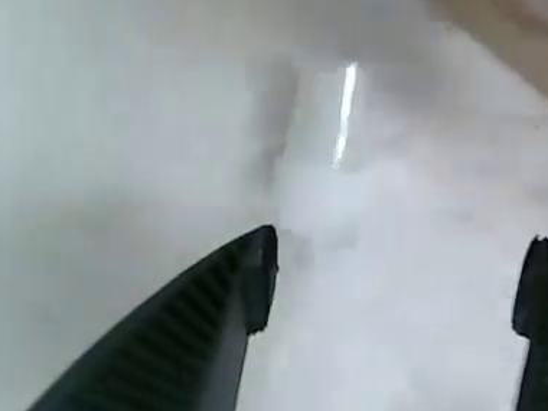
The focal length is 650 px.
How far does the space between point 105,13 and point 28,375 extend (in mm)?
100

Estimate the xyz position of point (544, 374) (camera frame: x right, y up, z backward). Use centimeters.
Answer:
(3.8, -2.4, -9.0)

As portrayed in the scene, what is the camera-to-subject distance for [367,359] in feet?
0.570

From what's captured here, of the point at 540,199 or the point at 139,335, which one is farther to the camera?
the point at 540,199

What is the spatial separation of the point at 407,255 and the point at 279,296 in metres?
0.036

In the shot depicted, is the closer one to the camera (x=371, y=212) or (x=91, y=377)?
(x=91, y=377)

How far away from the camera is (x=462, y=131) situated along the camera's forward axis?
0.161 meters

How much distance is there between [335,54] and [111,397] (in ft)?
0.333

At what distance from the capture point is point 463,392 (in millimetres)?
172

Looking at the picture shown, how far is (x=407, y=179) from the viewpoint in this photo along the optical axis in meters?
0.164

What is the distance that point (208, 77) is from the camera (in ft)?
0.546

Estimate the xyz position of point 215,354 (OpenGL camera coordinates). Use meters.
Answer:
(-0.009, -0.023, -0.104)

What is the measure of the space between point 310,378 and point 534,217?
2.87 inches

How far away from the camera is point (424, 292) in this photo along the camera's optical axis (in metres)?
0.169

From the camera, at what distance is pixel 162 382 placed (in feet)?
0.315

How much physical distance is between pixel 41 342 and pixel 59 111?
0.206ft

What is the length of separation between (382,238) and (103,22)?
90mm

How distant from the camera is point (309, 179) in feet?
0.550

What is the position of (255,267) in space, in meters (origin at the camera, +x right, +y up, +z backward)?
(-0.003, -0.012, -0.124)

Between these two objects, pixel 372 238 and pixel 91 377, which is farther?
pixel 372 238

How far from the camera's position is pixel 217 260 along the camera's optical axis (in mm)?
125
